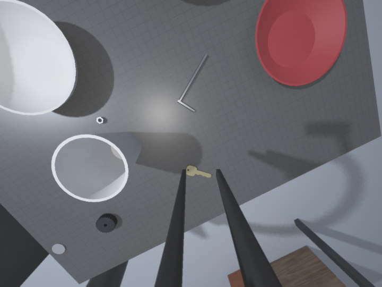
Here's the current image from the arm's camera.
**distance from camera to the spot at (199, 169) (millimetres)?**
271 millimetres or so.

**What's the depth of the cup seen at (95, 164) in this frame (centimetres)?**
20.0 centimetres, roughly.

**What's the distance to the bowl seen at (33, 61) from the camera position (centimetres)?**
About 20.5 centimetres.

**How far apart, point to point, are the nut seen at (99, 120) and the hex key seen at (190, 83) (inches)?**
Roughly 6.4 inches in a straight line.

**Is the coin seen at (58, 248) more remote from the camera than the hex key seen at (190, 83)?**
Yep

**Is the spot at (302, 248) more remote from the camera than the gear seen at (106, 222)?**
Yep

